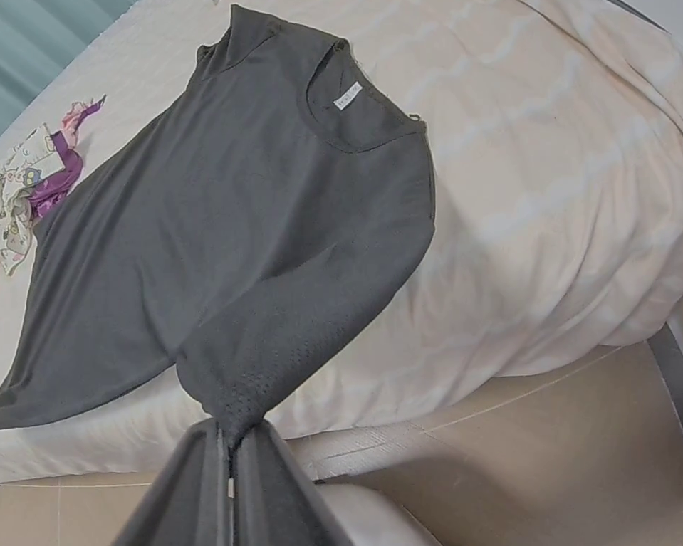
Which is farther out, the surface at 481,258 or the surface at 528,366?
surface at 528,366
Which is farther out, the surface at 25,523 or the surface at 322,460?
surface at 25,523
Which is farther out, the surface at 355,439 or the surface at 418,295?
surface at 355,439
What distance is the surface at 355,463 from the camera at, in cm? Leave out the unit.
64.5
